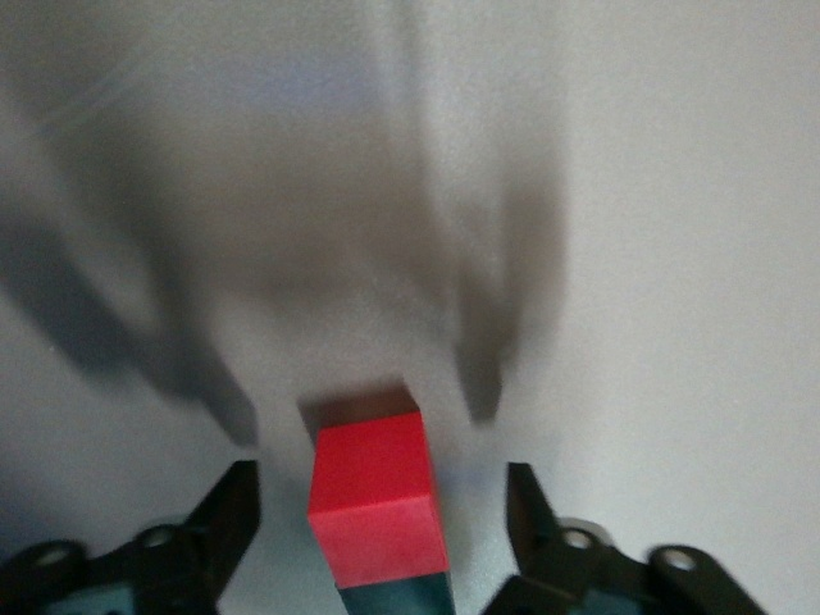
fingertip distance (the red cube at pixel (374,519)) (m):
0.03
